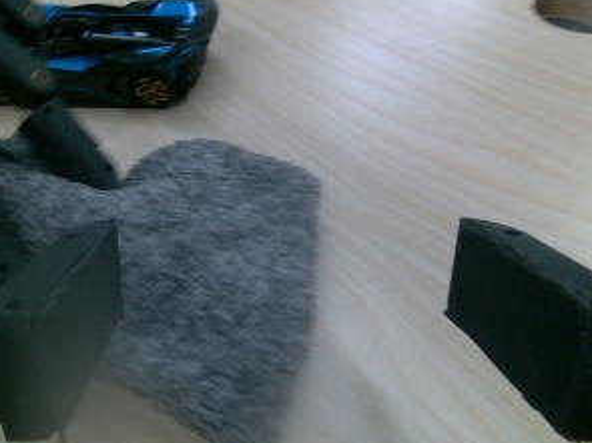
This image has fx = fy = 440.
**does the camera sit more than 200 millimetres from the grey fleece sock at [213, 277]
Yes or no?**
no

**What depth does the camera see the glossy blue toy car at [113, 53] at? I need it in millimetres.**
207 millimetres

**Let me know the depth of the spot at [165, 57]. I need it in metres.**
0.207 metres

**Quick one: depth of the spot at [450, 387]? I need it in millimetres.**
148 millimetres

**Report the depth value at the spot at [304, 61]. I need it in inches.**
9.9 inches

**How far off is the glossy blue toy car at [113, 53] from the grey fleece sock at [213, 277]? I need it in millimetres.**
154 millimetres

